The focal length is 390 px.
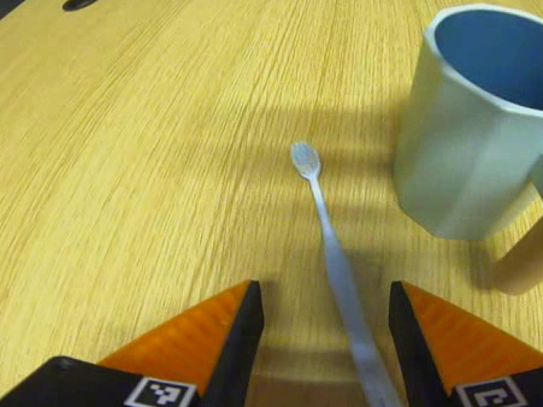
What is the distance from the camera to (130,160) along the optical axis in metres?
0.232

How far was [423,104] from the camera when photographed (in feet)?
0.441

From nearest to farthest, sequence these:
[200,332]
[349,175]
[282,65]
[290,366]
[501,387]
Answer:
[501,387], [200,332], [290,366], [349,175], [282,65]

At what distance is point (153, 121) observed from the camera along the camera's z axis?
24.8 cm

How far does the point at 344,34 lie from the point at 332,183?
0.160 meters

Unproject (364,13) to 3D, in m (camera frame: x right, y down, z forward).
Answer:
(0.080, -0.187, 0.292)

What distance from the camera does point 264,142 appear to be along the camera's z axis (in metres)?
0.228

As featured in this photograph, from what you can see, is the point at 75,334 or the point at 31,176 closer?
the point at 75,334

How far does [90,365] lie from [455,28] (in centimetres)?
19.1

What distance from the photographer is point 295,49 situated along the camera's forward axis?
27.3 centimetres

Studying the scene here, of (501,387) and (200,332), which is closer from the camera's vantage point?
(501,387)

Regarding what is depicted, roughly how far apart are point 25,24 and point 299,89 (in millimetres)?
384

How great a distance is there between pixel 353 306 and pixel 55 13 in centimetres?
46.9

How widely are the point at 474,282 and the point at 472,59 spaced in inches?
4.95

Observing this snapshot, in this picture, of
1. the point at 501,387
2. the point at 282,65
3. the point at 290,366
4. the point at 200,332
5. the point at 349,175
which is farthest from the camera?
the point at 282,65

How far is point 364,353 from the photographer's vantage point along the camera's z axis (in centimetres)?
16.0

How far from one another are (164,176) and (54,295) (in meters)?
0.106

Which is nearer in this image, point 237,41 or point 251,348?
point 251,348

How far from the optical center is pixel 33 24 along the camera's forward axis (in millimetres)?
360

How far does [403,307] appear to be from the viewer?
0.416ft

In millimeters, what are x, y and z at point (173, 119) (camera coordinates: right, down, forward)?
(-66, -61, 246)

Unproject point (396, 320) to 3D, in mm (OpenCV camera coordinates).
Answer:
(43, 50, 130)

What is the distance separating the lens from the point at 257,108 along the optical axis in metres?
0.244
